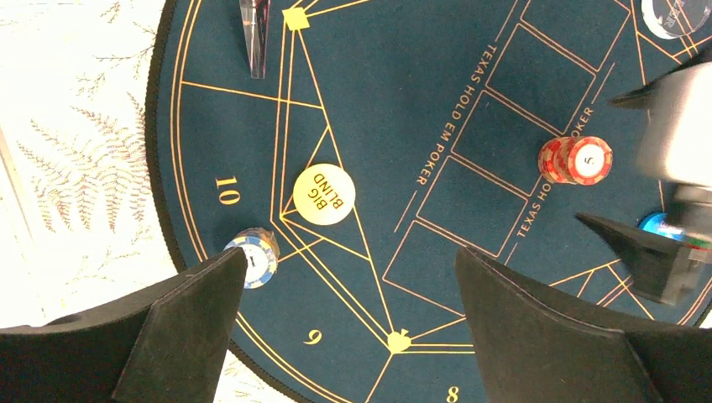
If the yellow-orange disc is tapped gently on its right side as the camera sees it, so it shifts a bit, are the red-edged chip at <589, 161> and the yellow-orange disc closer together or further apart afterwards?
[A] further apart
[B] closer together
A
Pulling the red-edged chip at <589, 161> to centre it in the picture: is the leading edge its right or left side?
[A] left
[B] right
A
